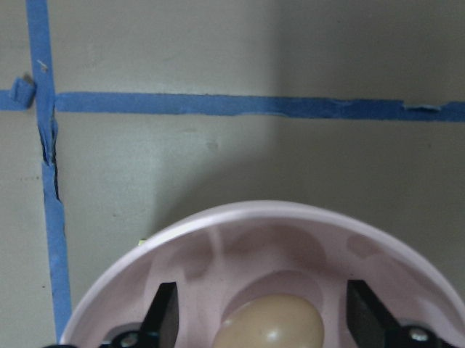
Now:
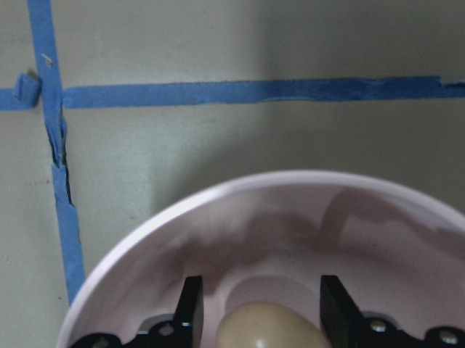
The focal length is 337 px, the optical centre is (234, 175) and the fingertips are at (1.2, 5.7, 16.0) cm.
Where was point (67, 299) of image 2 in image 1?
[50, 289]
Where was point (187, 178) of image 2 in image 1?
[168, 181]
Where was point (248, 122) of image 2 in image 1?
[226, 133]
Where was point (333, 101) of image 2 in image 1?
[305, 118]
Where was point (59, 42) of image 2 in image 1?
[54, 50]
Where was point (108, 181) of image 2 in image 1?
[94, 180]
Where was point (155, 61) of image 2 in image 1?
[142, 72]
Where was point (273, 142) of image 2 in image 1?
[248, 153]
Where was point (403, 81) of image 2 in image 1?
[369, 103]
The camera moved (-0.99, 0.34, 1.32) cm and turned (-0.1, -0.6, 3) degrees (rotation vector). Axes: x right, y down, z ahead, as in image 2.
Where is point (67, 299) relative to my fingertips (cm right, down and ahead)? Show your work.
Match in image 1: (50, 289)
Lens distortion: small
Corrected for the turn = (50, 289) rotated by (0.1, 0.6, -3) degrees = (61, 297)
Disparity in x = 61 - 67 = -6 px, too small to triangulate
Depth by eye ≈ 17.2 cm
Right of the camera = (x - centre x) × depth / focal length = (67 - 234) × 17.2 / 337 = -8.5 cm
Down from the camera = (y - centre y) × depth / focal length = (299 - 175) × 17.2 / 337 = 6.3 cm
From the fingertips = (right, down, depth) - fingertips = (-8.5, 6.3, 17.2) - (1.2, 5.7, 16.0) = (-9.7, 0.6, 1.2) cm
Between the fingers? no
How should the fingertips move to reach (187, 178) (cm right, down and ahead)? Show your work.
Match in image 1: (168, 181)
Lens distortion: small
Corrected for the turn = (168, 181) rotated by (0.1, 0.6, -3) degrees = (172, 184)
Disparity in x = 172 - 187 = -15 px
Pixels from centre = 172 - 234 = -62 px
Depth = (focal length × move right - pixels from centre × move ahead) / disparity = (337 × (-0.99) - (-62) × 1.32) / (-15) = (-333.63 - (-81.84)) / (-15) = -251.79 / (-15) = 16.8 cm
Right of the camera = (x - centre x) × depth / focal length = (187 - 234) × 16.8 / 337 = -2.3 cm
Down from the camera = (y - centre y) × depth / focal length = (178 - 175) × 16.8 / 337 = 0.1 cm
From the fingertips = (right, down, depth) - fingertips = (-2.3, 0.1, 16.8) - (1.2, 5.7, 16.0) = (-3.5, -5.6, 0.8) cm
Between the fingers? no
